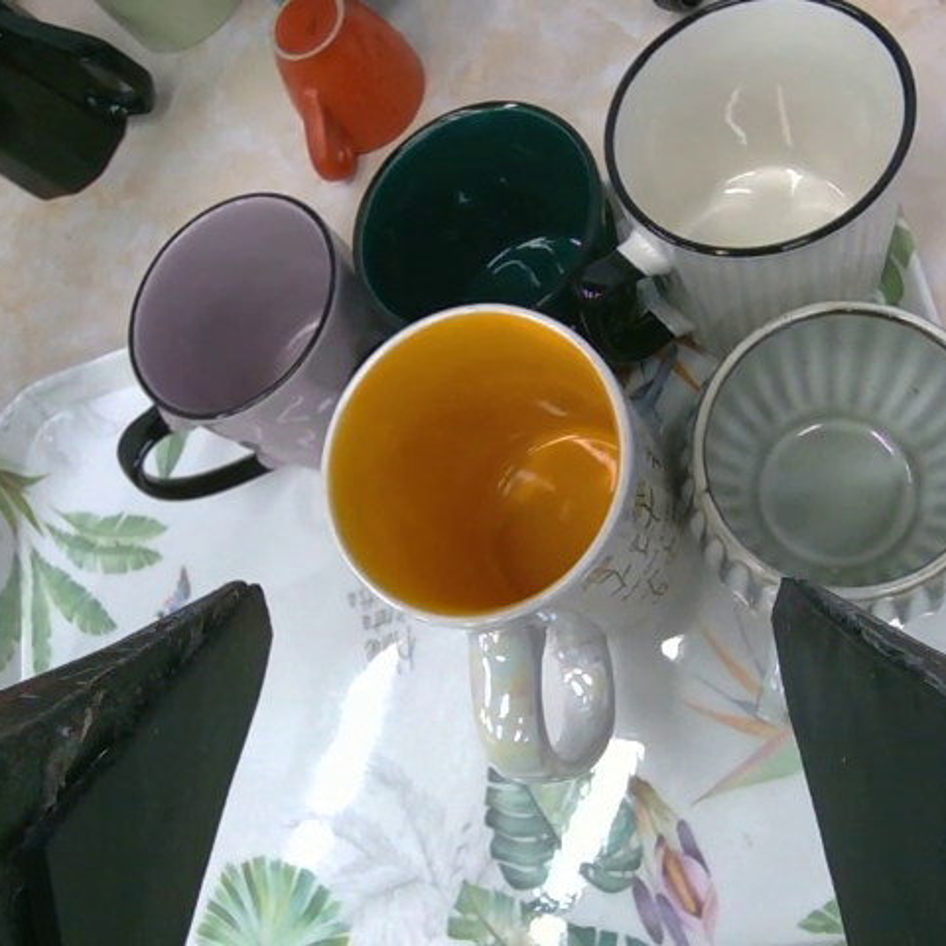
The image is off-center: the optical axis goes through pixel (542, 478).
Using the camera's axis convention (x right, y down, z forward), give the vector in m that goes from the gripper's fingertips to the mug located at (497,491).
(-0.014, -0.015, 0.186)
